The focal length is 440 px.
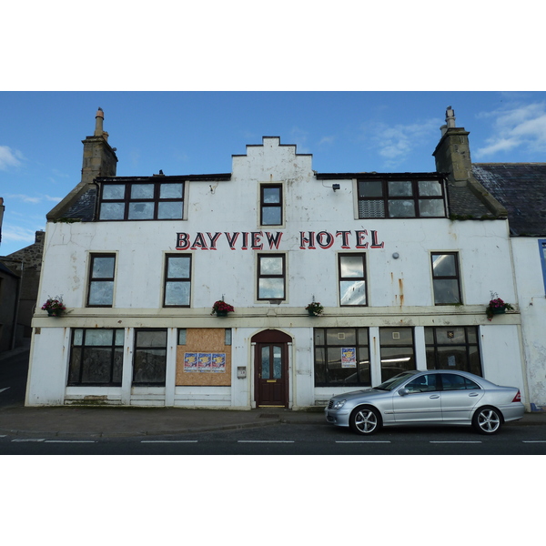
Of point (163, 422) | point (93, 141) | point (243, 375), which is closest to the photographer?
point (163, 422)

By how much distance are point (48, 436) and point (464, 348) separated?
12929mm

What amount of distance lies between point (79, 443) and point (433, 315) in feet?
37.5

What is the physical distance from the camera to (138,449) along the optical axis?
8.96m

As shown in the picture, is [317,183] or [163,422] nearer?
[163,422]

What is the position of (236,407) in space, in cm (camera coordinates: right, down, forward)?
(-124, 452, 1476)

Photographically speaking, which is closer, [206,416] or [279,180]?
[206,416]

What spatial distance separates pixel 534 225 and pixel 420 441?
10524mm

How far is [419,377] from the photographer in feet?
36.0

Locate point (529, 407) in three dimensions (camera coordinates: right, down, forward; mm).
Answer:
(8423, 4413, 14406)

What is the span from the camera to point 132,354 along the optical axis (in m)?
15.3

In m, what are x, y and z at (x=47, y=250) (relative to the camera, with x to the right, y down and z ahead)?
(-8.30, -0.82, 16.14)

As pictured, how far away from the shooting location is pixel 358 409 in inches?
422

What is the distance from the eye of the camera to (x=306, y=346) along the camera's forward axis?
15062 millimetres

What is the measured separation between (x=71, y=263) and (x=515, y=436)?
1490cm

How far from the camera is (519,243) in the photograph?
15.5 m

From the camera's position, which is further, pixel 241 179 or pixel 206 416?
pixel 241 179

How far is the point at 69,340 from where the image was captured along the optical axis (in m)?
15.5

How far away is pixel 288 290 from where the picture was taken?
1547 cm

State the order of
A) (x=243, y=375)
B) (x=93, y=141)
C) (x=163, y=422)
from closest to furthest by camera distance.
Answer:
1. (x=163, y=422)
2. (x=243, y=375)
3. (x=93, y=141)

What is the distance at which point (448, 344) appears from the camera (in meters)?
15.1

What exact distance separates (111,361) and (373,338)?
30.2 ft

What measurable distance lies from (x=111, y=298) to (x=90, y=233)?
260 centimetres
